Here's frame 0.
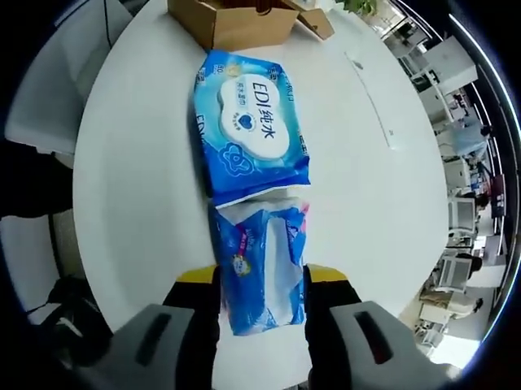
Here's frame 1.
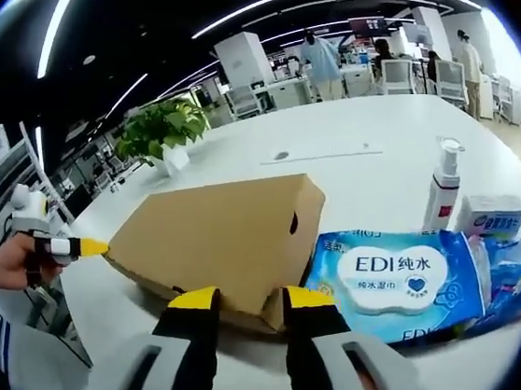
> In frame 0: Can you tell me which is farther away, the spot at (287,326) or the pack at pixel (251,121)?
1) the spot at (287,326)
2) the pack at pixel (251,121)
1
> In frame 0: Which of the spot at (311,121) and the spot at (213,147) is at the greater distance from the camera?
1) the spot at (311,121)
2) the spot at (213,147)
1
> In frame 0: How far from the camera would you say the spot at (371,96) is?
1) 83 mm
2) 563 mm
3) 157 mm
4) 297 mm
4
